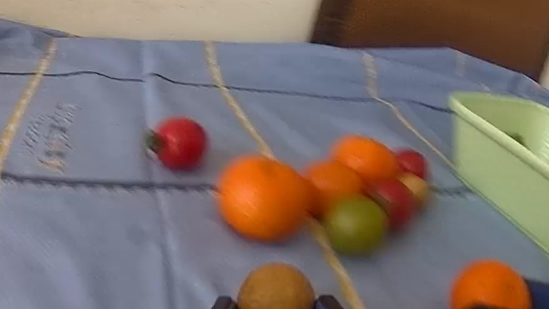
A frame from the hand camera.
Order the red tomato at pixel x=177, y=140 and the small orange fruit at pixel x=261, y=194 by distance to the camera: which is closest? The small orange fruit.
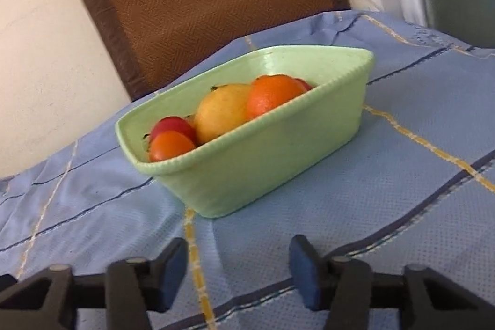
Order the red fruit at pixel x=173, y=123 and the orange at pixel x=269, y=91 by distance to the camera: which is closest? The orange.
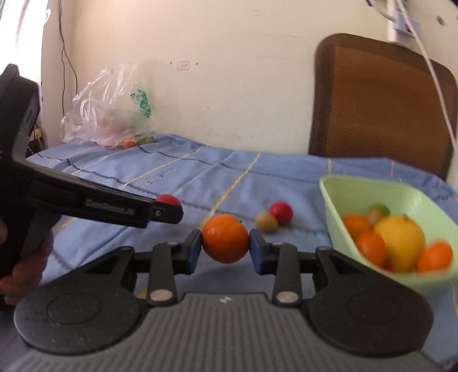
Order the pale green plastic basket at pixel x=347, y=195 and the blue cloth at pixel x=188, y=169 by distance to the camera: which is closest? The pale green plastic basket.
